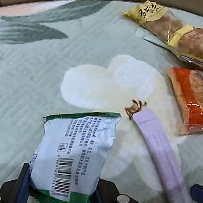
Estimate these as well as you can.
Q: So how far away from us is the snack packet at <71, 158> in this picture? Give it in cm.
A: Roughly 9 cm from the viewpoint.
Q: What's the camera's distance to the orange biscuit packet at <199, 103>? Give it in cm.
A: About 15 cm.
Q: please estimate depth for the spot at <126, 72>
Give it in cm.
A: The spot at <126, 72> sits about 18 cm away.
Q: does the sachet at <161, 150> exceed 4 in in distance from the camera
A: yes
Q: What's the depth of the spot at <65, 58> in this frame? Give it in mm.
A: Estimated at 174 mm.
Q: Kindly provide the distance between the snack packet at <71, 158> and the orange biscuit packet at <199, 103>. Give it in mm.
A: It comes to 130 mm.
